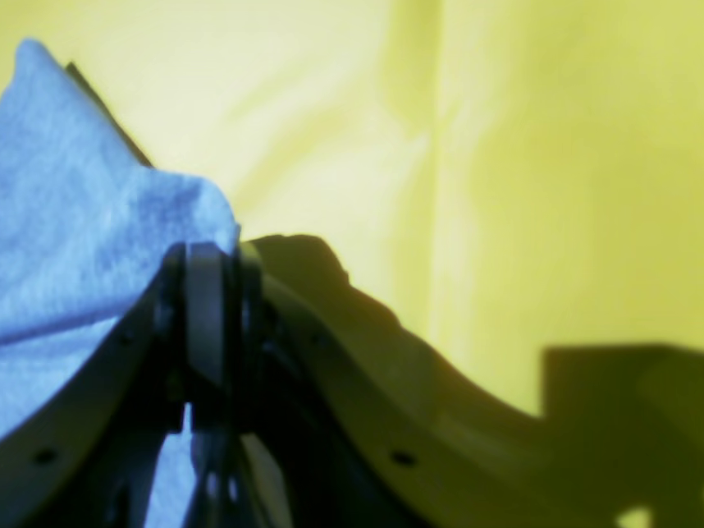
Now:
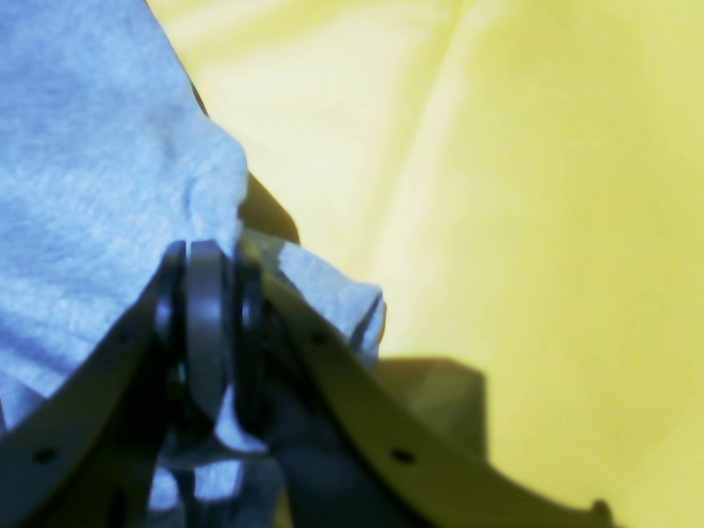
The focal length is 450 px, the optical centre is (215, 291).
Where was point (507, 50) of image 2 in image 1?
[528, 148]
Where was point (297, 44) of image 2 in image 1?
[265, 214]
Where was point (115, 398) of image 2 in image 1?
on the gripper
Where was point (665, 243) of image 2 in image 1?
out of view
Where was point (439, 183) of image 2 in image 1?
[488, 344]
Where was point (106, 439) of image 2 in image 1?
on the gripper
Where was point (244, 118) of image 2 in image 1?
hidden
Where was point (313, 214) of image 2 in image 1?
hidden
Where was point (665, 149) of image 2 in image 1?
out of view
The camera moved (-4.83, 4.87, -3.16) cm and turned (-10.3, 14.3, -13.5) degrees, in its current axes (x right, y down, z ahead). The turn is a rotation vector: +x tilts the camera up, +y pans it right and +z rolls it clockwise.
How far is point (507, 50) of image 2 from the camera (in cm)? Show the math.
In image 1: (528, 148)
Lens distortion: small
Without the rotation = (528, 148) rotated by (10.3, -14.3, 13.5) degrees = (427, 141)
Disparity in y = 141 − 50 = 91 px
Pixels from centre = 141 − 291 = -150 px
Depth = (focal length × move down − pixels from centre × move ahead) / disparity = (450 × 4.87 − (-150) × (-3.16)) / 91 = (2191.5 − 474) / 91 = 1717.5 / 91 = 18.9 cm
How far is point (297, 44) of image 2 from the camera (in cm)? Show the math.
In image 1: (265, 214)
Lens distortion: small
Without the rotation = (265, 214) rotated by (10.3, -14.3, 13.5) degrees = (180, 129)
Disparity in x = 180 − 297 = -117 px
Pixels from centre = 180 − 215 = -35 px
Depth = (focal length × move right − pixels from centre × move ahead) / disparity = (450 × (-4.83) − (-35) × (-3.16)) / (-117) = (-2173.5 − 110.6) / (-117) = -2284.1 / (-117) = 19.5 cm
